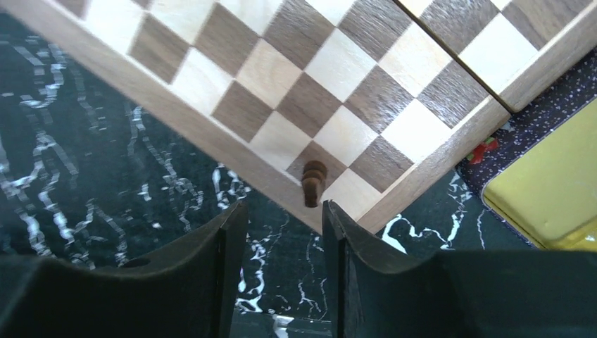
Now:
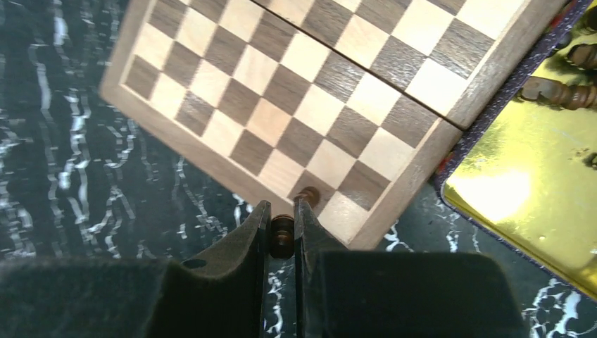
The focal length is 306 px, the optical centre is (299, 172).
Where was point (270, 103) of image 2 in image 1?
[273, 49]
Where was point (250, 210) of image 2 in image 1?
[232, 174]
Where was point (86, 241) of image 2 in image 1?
[12, 197]
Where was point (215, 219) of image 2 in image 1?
[187, 181]
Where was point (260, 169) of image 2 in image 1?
[252, 134]
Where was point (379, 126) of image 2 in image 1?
[415, 97]
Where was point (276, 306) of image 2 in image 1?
[258, 271]
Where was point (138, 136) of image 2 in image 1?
[69, 68]
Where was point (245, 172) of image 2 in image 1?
[232, 137]
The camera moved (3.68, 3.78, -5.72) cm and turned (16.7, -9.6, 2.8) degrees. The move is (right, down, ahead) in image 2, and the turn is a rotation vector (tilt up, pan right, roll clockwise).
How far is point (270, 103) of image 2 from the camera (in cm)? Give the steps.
In image 1: (273, 49)
Lens distortion: small
Without the rotation = (273, 49) rotated by (-16.7, 9.6, -2.8) degrees = (321, 144)
Shift in x = 321 - 270 = 51 px
Pixels from centre = 321 - 299 = 22 px
Depth = (focal length * move right - pixels from centre * move ahead) / shift = (306 * 3.68 - 22 * (-5.72)) / 51 = (1126.08 - (-125.84)) / 51 = 1251.92 / 51 = 24.5 cm
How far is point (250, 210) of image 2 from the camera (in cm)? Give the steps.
In image 1: (232, 174)
Lens distortion: small
Without the rotation = (232, 174) rotated by (-16.7, 9.6, -2.8) degrees = (285, 267)
Shift in y = 267 - 210 = 57 px
Pixels from centre = 267 - 172 = 95 px
Depth = (focal length * move down - pixels from centre * move ahead) / shift = (306 * 3.78 - 95 * (-5.72)) / 57 = (1156.68 - (-543.4)) / 57 = 1700.08 / 57 = 29.8 cm
